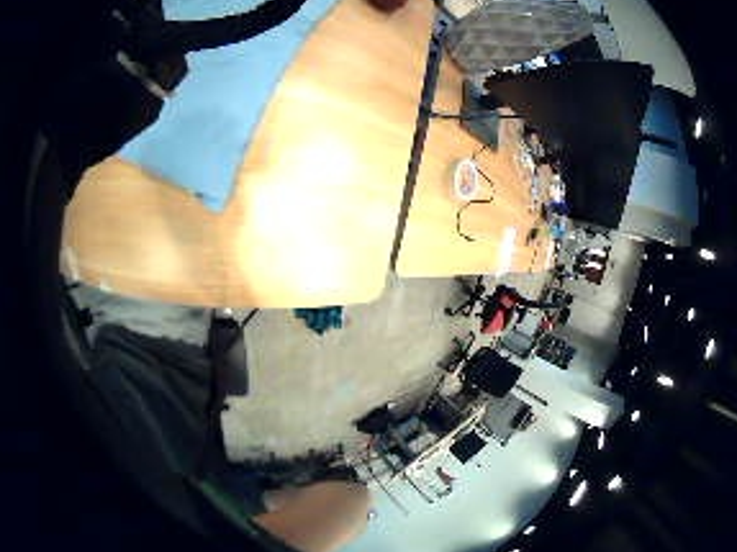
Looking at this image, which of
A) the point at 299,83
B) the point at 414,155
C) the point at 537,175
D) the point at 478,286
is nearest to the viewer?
the point at 299,83

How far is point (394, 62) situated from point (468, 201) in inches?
15.83

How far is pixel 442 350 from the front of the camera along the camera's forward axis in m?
2.312

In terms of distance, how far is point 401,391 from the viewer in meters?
2.229

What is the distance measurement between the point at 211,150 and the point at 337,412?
7.479ft

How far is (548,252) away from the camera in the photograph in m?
1.239

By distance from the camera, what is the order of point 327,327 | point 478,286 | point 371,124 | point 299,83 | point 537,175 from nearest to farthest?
point 299,83 < point 371,124 < point 537,175 < point 327,327 < point 478,286

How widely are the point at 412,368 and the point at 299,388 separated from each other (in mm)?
1210

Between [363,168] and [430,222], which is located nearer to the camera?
[363,168]

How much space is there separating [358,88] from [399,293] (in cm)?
148.4

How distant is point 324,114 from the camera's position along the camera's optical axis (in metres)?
0.217

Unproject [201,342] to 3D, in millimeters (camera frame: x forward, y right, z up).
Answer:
(389, -403, -182)

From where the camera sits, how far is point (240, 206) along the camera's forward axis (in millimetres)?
220

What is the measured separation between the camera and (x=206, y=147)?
0.153 m

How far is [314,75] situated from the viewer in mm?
183

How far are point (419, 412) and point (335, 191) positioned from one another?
11.420ft

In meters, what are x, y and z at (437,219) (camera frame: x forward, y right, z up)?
(0.461, 0.173, 0.136)

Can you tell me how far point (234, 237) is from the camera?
233 mm

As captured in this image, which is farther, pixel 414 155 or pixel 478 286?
pixel 478 286

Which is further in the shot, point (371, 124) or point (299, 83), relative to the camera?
point (371, 124)

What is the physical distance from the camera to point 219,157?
165 mm

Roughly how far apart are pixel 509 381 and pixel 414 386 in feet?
3.631

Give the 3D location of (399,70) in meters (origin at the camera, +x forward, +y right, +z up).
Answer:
(0.226, 0.054, 0.353)
